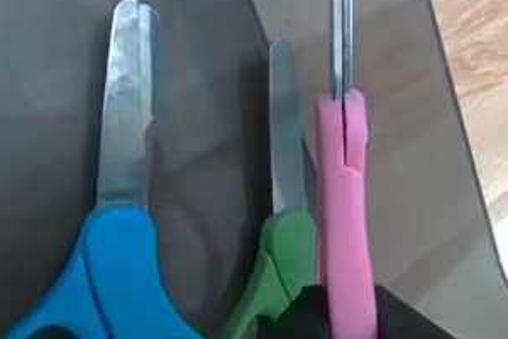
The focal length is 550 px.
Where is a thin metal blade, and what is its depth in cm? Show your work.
Position in the image: (134, 27)
Endpoints: (121, 200), (135, 1)
Size in the image = √((135 − 121)² + (200 − 1)²) = 199 px
Real size ≈ 5.0 cm
Depth = focal length × real size / size in the image = 550 × 5.0 / 199 = 13.8 cm
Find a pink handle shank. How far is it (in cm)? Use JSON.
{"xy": [341, 144], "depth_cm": 10.6}
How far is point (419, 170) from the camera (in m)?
0.208
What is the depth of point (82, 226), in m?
0.129
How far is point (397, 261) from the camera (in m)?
0.205
